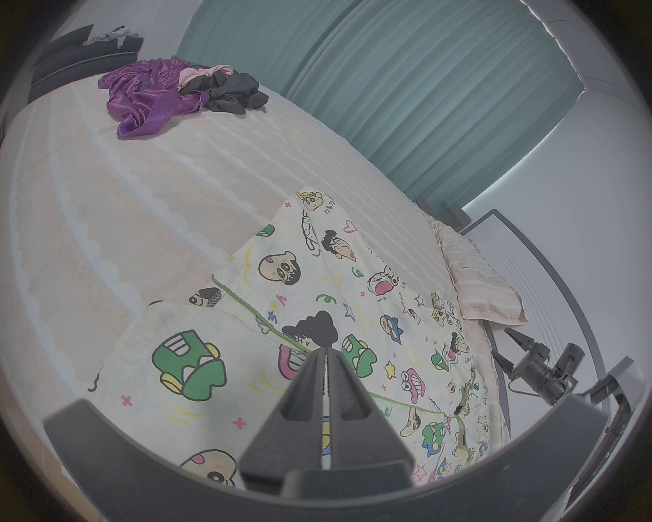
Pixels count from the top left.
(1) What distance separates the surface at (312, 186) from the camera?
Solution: It's 32.7 cm away.
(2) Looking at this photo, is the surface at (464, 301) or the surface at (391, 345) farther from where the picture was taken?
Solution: Farther: the surface at (464, 301)
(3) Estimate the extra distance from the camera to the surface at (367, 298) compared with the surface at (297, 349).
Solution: 8.9 cm behind.
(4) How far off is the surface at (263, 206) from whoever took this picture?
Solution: Close to 21.6 cm.
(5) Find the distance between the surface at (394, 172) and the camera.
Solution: Depth: 130.1 cm.
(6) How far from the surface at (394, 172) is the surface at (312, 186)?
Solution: Just about 128.3 cm.
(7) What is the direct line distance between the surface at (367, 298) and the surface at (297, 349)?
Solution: About 12.3 cm apart.
